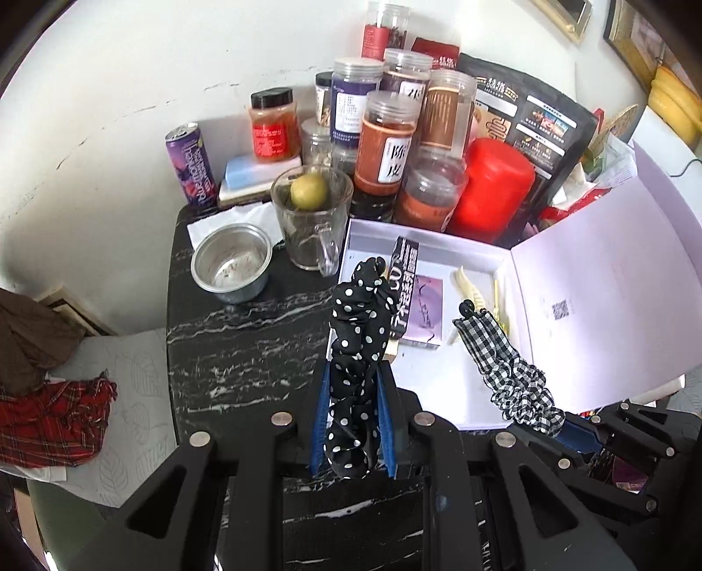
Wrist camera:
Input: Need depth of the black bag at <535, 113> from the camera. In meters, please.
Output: About 0.257 m.
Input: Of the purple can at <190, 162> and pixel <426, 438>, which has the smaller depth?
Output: Pixel <426, 438>, it seems.
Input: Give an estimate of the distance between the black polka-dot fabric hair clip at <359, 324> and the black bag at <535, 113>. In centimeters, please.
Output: roughly 41.7 cm
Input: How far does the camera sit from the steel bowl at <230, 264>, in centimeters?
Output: Approximately 33.3 cm.
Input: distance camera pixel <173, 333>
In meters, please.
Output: 0.282 m, roughly.
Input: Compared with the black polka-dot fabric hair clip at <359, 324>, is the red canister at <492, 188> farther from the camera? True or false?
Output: true
